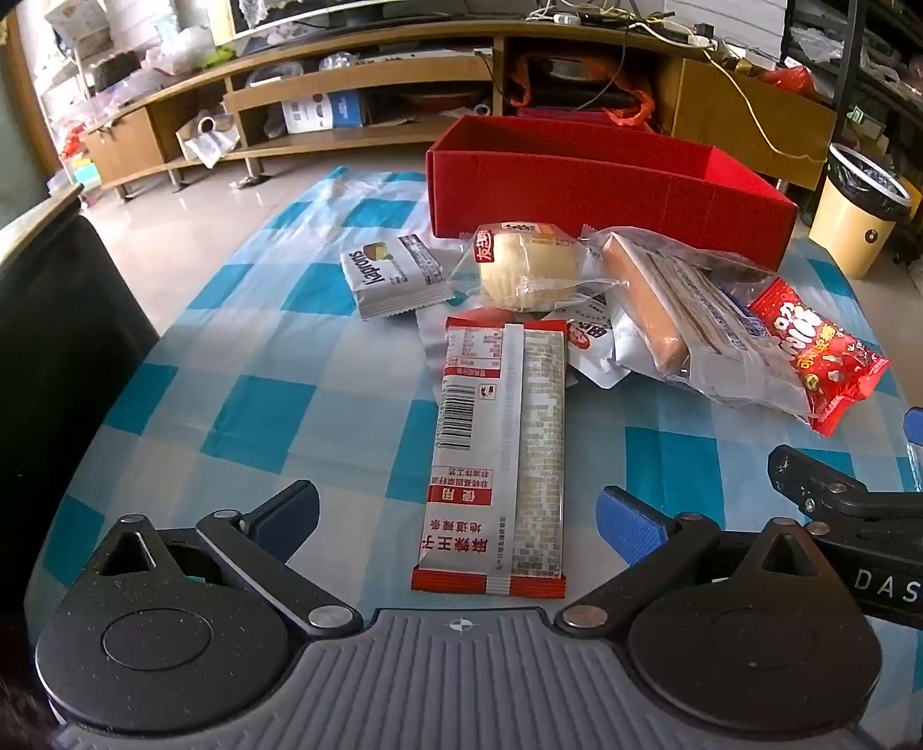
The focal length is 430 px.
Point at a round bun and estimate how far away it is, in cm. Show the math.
Position in the image: (533, 272)
Opposite edges: (478, 266), (579, 278)
Span in pixels = √((579 - 478)² + (278 - 266)²) = 102 px
Actual span ≈ 5.5 cm
Depth = focal length × actual span / span in pixels = 430 × 5.5 / 102 = 23.2 cm
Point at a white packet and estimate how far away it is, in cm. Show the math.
Position in the image: (396, 274)
Opposite edges: (350, 288), (439, 263)
Span in pixels = √((439 - 350)² + (288 - 263)²) = 92 px
Actual span ≈ 5.7 cm
Depth = focal length × actual span / span in pixels = 430 × 5.7 / 92 = 26.6 cm
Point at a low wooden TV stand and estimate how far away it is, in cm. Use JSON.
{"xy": [700, 108], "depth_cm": 68.3}
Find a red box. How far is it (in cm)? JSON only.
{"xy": [569, 175], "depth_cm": 26.9}
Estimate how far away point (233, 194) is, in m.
1.041
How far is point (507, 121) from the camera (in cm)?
39.0
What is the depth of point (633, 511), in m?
0.110
